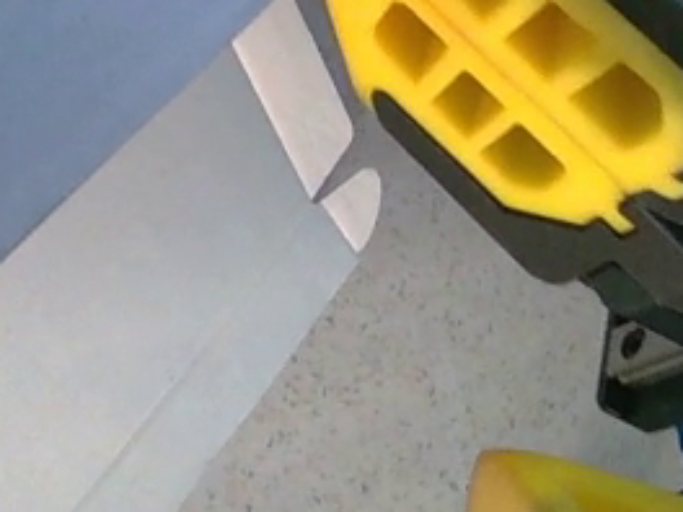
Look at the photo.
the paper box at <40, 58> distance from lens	4.2 in.
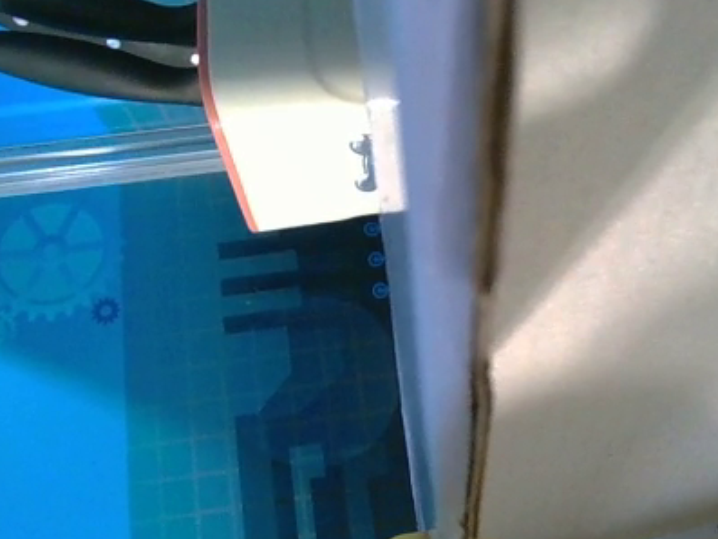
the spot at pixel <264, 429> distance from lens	28.9 in.
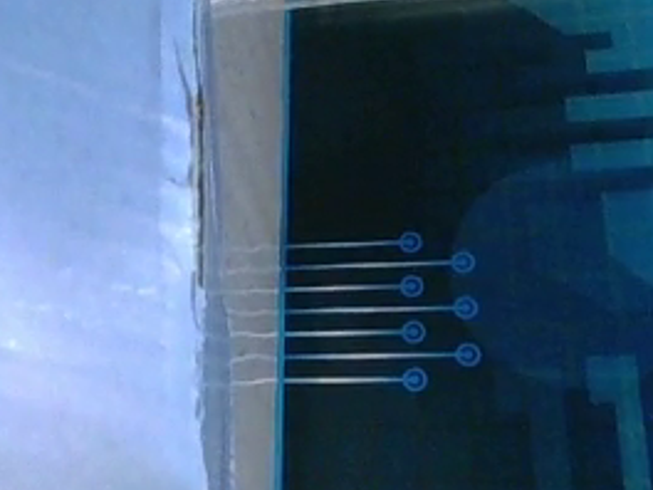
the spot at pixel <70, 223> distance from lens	3.5 in.
